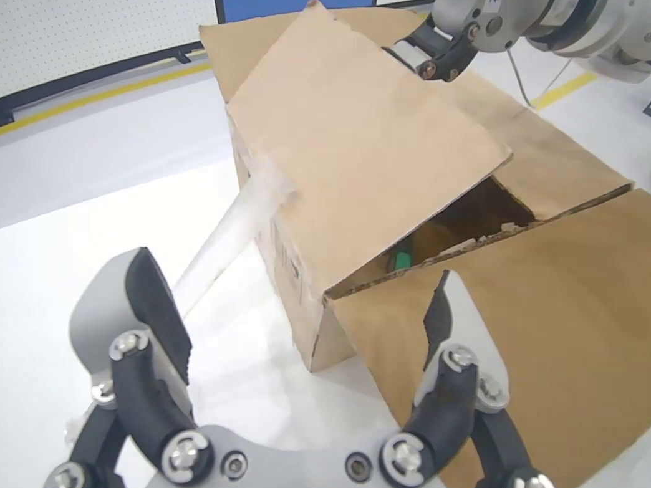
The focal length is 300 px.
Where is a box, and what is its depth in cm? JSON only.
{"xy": [569, 263], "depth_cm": 18.4}
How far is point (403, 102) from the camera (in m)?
0.185
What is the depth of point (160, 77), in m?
1.971
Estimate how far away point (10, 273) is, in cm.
36.0
